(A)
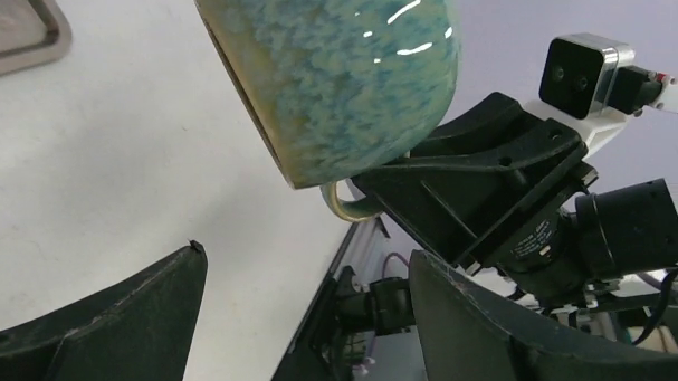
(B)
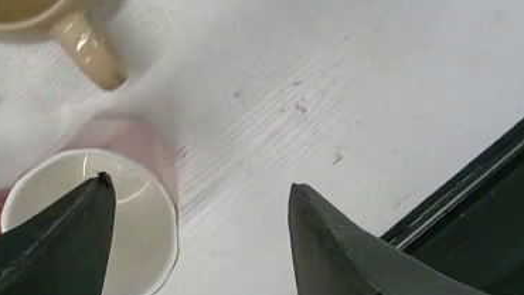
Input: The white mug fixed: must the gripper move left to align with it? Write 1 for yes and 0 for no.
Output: 1
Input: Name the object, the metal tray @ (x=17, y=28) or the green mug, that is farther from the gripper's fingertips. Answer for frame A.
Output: metal tray
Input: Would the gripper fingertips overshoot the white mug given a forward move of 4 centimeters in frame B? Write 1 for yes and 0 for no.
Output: 0
